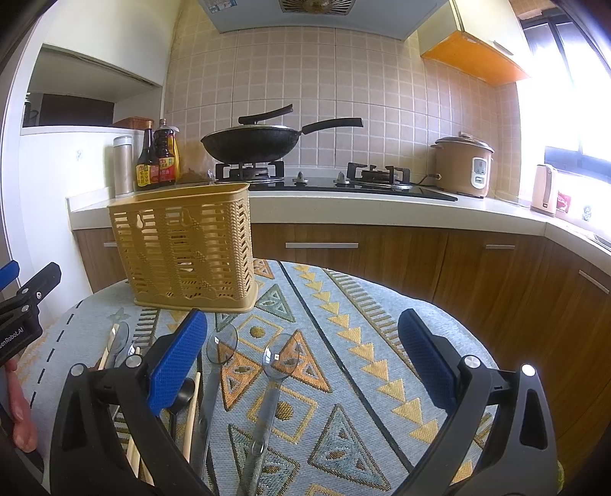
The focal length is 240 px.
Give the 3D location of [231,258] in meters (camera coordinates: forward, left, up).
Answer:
(0.245, 0.079, -0.011)

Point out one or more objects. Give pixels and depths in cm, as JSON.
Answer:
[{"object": "rice cooker", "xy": [464, 166], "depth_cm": 72.7}]

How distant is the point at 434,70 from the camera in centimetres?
78.0

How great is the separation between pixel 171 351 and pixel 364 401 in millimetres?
160

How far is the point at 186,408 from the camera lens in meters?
0.143

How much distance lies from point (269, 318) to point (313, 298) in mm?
69

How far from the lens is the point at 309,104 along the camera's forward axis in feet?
2.830

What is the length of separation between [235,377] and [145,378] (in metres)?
0.144

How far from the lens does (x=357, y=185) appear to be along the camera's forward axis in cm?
63.0

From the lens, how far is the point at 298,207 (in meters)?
0.422

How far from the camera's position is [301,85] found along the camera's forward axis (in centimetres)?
83.0

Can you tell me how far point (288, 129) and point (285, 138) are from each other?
0.027 m

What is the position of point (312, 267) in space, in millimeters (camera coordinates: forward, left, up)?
(383, -12, -31)

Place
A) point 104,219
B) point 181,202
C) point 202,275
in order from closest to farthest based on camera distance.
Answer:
point 181,202
point 202,275
point 104,219

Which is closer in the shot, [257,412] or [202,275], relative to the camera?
[257,412]

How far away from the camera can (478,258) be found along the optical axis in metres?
0.493

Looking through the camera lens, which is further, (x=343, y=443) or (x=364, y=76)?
(x=364, y=76)

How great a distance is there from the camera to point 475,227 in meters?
0.443
